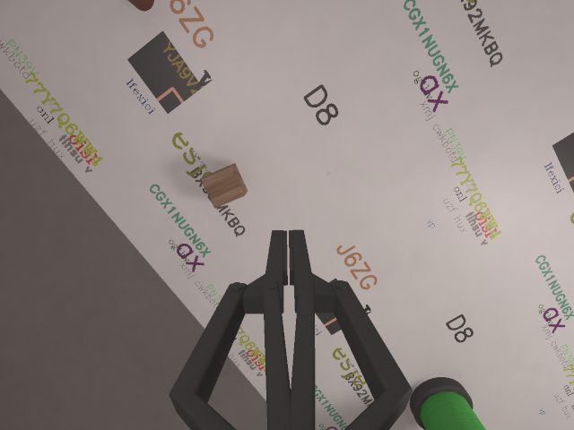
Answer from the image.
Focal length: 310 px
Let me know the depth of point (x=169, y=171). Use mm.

401 millimeters.

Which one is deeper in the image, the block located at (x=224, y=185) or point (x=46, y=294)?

Point (x=46, y=294).

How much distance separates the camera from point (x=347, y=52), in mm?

368 millimeters.

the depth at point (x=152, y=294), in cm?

134.7 centimeters.

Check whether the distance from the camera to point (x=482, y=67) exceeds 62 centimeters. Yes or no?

No.

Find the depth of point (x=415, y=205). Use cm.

41.4 centimeters.

